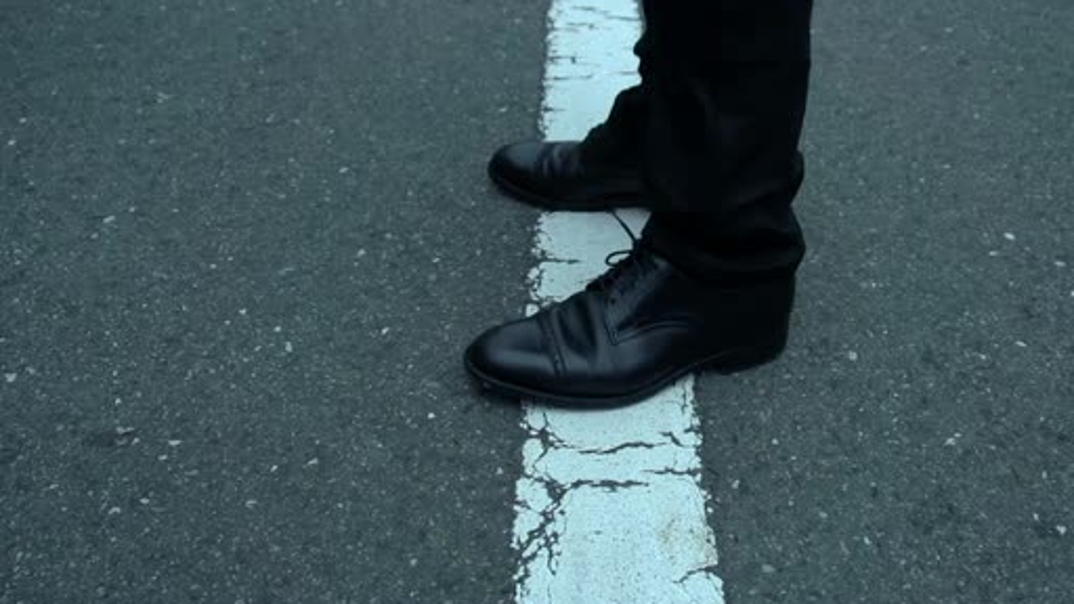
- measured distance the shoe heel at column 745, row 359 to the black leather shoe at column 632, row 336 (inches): 4.4
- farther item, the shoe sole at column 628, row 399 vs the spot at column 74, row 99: spot at column 74, row 99
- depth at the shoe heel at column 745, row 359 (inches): 42.6
